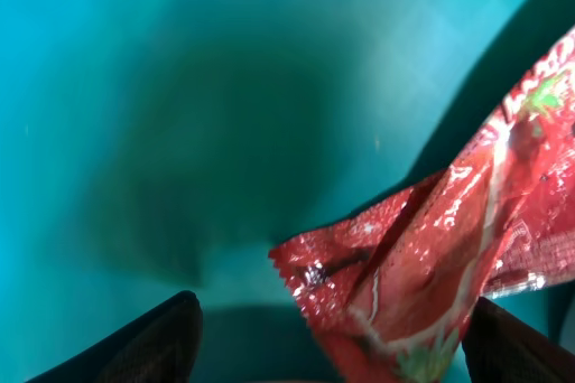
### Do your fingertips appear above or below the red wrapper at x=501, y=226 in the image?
below

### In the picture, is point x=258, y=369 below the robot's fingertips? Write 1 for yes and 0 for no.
1

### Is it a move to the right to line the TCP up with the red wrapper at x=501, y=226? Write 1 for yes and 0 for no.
1

